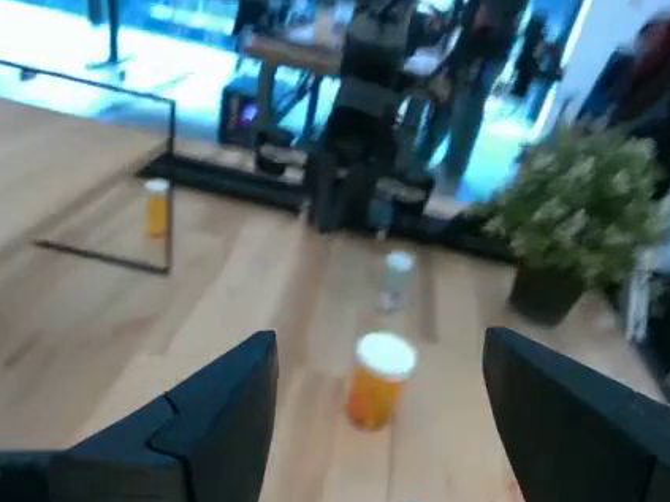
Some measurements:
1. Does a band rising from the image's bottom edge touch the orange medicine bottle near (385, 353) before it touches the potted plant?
Yes
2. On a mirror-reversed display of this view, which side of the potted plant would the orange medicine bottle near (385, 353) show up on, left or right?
Right
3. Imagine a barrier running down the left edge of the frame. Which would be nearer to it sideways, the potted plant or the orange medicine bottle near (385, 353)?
The orange medicine bottle
